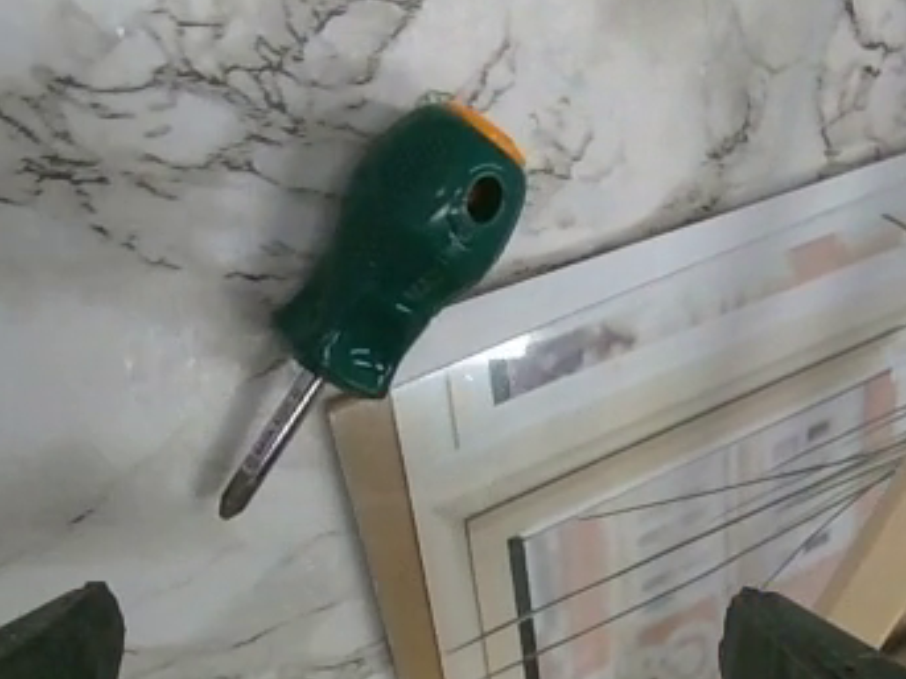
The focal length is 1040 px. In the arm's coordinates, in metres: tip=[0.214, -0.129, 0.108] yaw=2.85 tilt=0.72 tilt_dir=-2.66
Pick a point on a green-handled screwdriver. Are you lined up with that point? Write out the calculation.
Green-handled screwdriver: at (437, 196)
Spot straight below the gripper: (205, 431)
Error right in the picture ≈ 0.039 m
Error up in the picture ≈ 0.050 m
Picture right, in the arm's axes = (cos(yaw), sin(yaw)) = (cos(2.85), sin(2.85)) = (-0.958, 0.287)
Picture up, in the arm's axes = (-sin(yaw), cos(yaw)) = (-0.287, -0.958)
Move = error right · picture right + error up · picture up = 0.039 · (-0.958, 0.287) + 0.050 · (-0.287, -0.958) = (-0.052, -0.037) m
Goal = tip + move = (0.214, -0.129) + (-0.052, -0.037) = (0.162, -0.166) m
Distance to move = √((-0.052)² + (-0.037)²) = 0.064 m
Lined up (within 0.02 m)? 0.064 ≥ 0.02, so no
